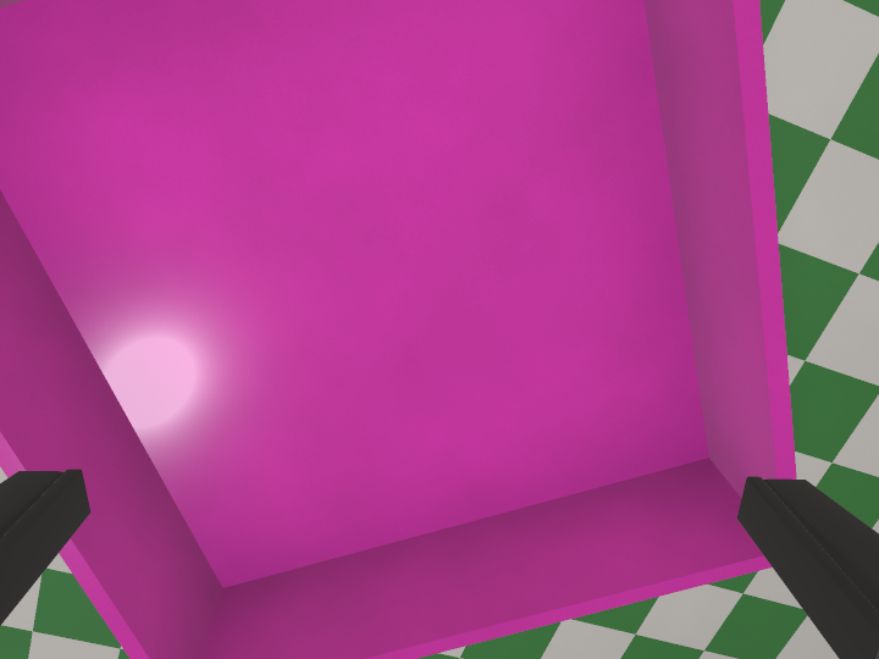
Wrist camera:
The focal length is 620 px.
### Tell the distance of the fingers tips to the spot at x=779, y=186. (Unit: cm)
~17.7 centimetres

### On which side, left or right, of the fingers is the bin at x=390, y=310?
Left

### Project the fingertip-to-bin at x=390, y=310 vector onto the approach axis: how long is it, in cm?
~12.3 centimetres

### Question for the scene: gripper goes 3 centimetres ahead in its facing direction — is the spot at x=780, y=367 still beyond it?
Yes

### Need the left-right offset of the spot at x=780, y=367 wrt the fingertips. (Unit: cm)
Right by 9.8 centimetres

### The spot at x=237, y=389 on the left side of the tool?
Yes

### How far forward along the gripper's pointing direction does the spot at x=237, y=389 sit relative to the gripper's fingertips, in cm?
~12.2 centimetres

